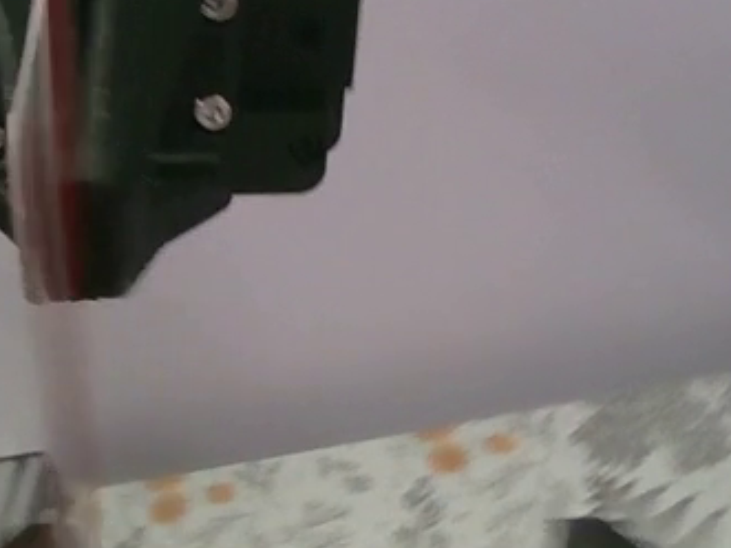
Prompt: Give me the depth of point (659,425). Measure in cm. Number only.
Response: 68.0

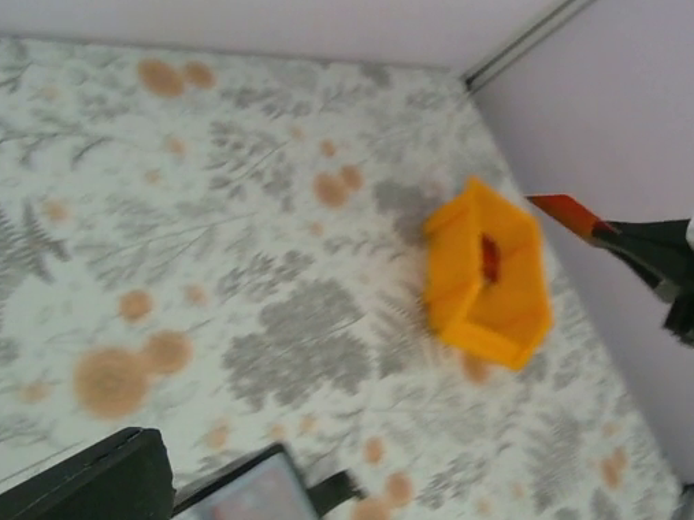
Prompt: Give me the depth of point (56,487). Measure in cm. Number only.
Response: 7.8

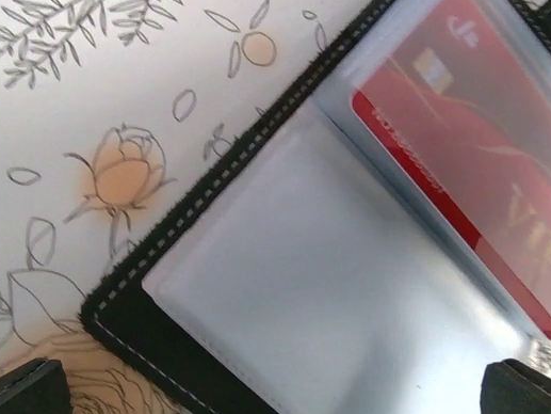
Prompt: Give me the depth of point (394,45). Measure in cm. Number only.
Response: 11.6

